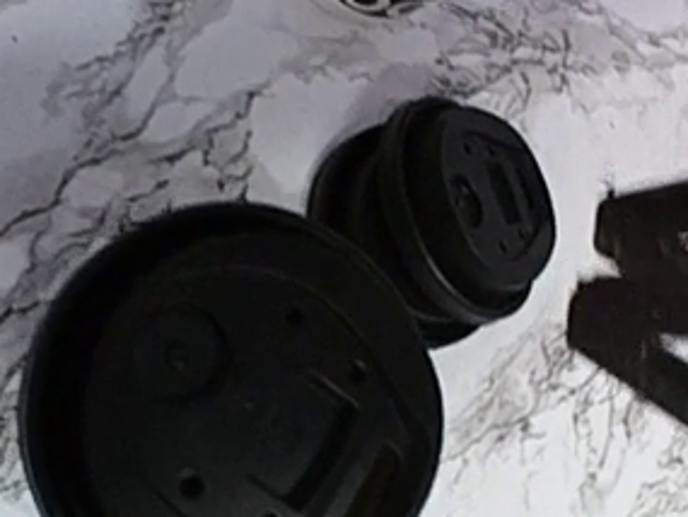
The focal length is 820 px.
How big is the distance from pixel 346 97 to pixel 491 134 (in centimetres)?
5.8

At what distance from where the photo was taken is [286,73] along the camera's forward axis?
0.305m

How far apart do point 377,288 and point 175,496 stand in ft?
0.190

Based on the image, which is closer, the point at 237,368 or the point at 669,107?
the point at 237,368

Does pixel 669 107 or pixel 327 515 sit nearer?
pixel 327 515

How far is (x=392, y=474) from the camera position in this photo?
15.7 cm

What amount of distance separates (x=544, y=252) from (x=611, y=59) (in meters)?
0.149

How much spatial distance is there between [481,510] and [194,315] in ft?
0.670

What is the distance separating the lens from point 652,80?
0.415 metres

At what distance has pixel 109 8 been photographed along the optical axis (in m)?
0.276

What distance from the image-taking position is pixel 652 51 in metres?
0.421

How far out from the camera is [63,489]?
0.138m

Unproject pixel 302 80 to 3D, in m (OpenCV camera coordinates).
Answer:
(-0.015, -0.068, 0.308)

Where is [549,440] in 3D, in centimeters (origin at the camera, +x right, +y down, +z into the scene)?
(8.8, 7.7, 33.4)

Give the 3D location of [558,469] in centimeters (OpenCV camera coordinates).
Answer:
(9.3, 9.0, 33.4)

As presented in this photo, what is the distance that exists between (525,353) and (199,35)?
0.183 m

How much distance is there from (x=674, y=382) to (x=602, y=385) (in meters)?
0.224

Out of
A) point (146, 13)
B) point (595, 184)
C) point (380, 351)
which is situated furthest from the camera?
point (595, 184)

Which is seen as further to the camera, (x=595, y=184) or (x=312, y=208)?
(x=595, y=184)

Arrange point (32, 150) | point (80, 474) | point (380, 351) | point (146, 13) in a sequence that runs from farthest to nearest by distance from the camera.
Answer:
point (146, 13) → point (32, 150) → point (380, 351) → point (80, 474)

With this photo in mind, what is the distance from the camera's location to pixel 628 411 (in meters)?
0.360

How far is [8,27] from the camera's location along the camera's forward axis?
0.842ft

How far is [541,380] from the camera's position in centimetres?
33.8
